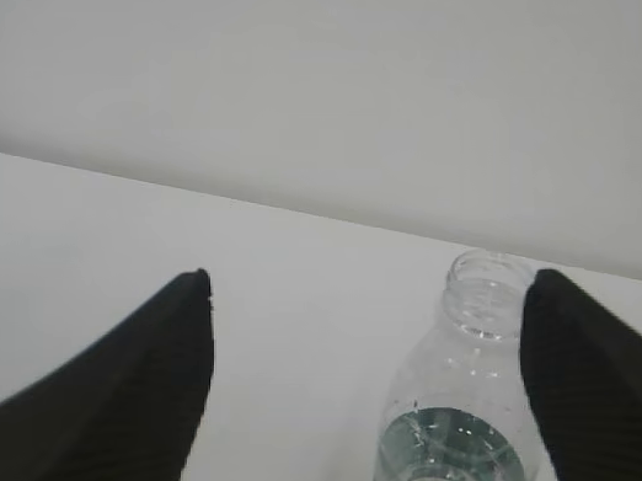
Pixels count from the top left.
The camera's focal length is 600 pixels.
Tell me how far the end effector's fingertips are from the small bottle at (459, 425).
4.0 in.
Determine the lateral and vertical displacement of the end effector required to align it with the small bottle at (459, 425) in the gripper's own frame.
Right 1.2 in; down 3.4 in.
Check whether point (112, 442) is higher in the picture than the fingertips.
No.
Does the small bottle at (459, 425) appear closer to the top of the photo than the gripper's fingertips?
No.
